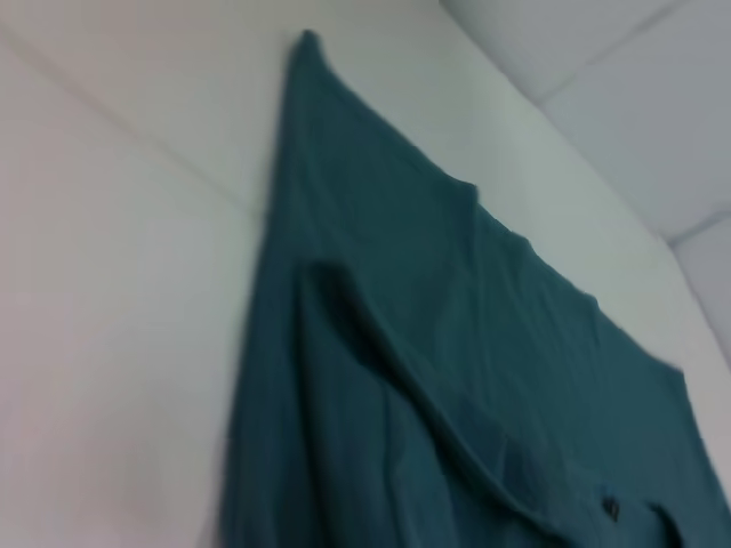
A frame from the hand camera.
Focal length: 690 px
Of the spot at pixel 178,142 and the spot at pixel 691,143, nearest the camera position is the spot at pixel 178,142.
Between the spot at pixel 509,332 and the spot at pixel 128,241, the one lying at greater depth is the spot at pixel 509,332.
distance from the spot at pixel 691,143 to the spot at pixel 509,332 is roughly 68.1 cm
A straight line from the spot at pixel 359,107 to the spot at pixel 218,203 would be 20.1 cm long.
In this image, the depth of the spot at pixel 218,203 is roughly 32.4 cm.
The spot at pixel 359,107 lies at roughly 49.3 cm from the camera.
